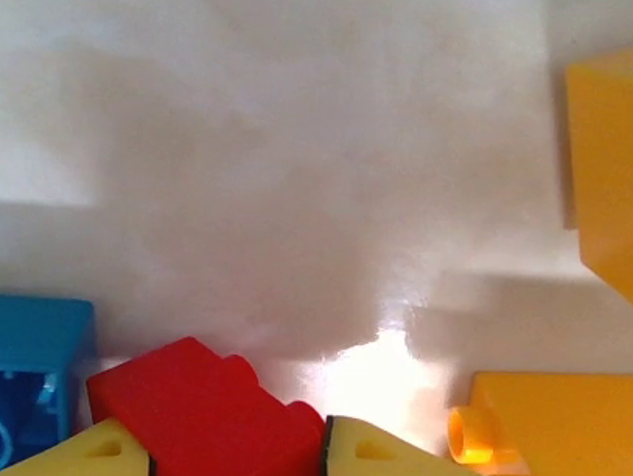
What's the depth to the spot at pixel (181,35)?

Roughly 8.6 centimeters.

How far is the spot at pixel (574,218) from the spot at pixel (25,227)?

Roughly 8.8 centimeters.

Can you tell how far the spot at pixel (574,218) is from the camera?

Roughly 10.3 centimeters.

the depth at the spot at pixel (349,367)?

Roughly 11.0 centimeters.

